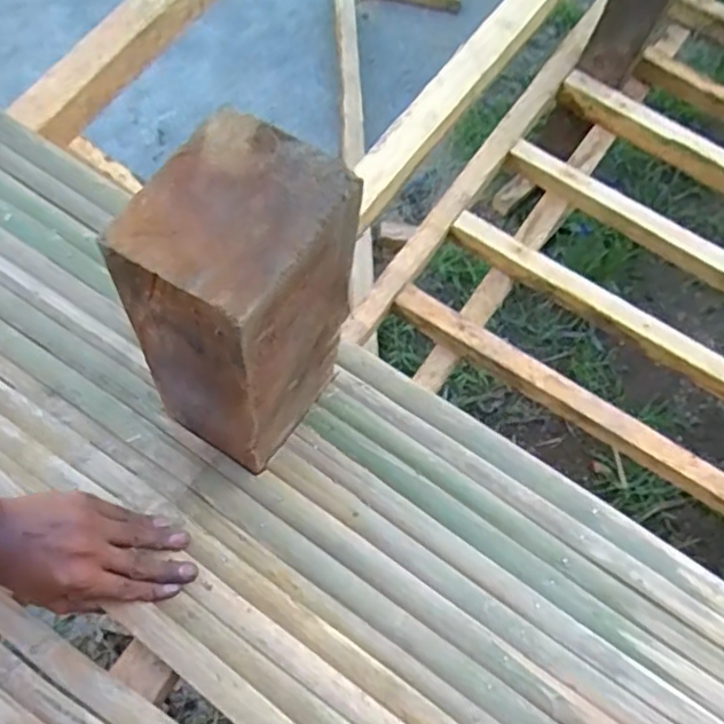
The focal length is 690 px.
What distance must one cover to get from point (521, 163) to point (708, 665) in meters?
1.009

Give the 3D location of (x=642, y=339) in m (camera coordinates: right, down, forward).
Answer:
(0.466, -0.028, 1.232)

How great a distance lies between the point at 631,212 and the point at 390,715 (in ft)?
3.606

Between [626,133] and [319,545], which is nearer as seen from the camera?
[319,545]

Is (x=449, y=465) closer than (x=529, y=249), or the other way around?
(x=449, y=465)

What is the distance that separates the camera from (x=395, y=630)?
20.04 inches

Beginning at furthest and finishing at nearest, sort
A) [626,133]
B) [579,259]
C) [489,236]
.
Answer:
[579,259] → [626,133] → [489,236]

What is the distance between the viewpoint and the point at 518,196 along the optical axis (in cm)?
171.7

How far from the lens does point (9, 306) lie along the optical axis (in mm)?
600

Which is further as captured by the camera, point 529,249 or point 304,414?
point 529,249

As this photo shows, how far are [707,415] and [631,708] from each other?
1.158 metres

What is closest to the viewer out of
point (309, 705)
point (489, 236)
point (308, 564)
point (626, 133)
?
point (309, 705)

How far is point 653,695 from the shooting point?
20.42 inches

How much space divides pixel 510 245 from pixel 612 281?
0.471m

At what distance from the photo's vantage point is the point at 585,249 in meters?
1.661

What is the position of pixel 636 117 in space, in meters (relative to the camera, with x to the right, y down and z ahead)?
(0.500, -0.442, 1.413)

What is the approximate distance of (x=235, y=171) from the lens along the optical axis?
1.265 ft

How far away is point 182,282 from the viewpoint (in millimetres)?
350

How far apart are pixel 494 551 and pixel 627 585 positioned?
0.108 m

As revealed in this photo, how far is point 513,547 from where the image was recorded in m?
0.556

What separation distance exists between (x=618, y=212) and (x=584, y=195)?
6.7 cm

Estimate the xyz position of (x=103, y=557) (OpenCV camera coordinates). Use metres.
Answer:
(-0.184, 0.139, 0.457)

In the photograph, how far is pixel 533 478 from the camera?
0.593 m
